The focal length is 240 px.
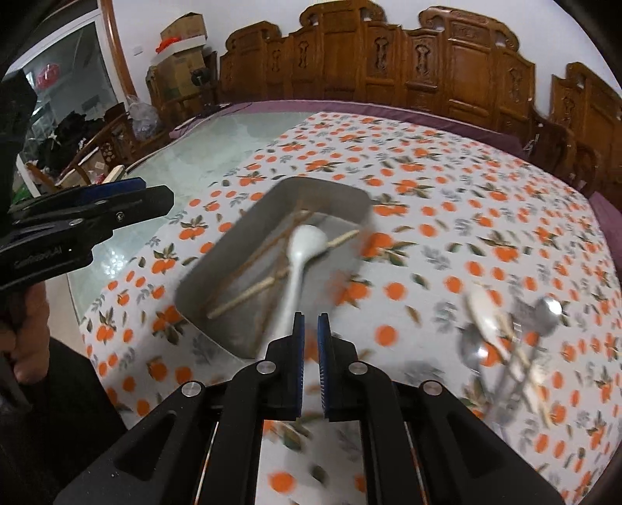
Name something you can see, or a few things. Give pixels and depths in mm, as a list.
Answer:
- spoon [305,243]: 251 mm

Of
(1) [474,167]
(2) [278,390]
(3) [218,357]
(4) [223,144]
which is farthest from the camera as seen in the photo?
(4) [223,144]

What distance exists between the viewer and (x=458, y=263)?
23.5 centimetres

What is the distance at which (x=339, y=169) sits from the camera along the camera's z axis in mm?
382

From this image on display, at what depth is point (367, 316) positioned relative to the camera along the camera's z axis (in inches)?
8.47

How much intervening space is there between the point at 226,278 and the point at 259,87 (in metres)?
1.655

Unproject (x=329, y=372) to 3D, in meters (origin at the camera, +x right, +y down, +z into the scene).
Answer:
(0.007, 0.040, 0.080)

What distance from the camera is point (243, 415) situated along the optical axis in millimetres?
56

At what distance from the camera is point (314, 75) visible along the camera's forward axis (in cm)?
109.9

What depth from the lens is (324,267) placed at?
255 millimetres

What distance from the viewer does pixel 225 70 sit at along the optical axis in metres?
1.348

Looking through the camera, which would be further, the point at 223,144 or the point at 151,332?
the point at 223,144

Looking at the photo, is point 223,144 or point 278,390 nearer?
point 278,390

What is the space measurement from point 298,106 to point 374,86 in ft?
1.387

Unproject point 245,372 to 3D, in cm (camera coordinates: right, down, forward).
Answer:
(-2.2, 3.8, 7.4)

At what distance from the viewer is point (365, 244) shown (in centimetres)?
26.6

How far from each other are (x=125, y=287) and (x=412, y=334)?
0.380 meters

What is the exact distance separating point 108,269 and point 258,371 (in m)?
0.430
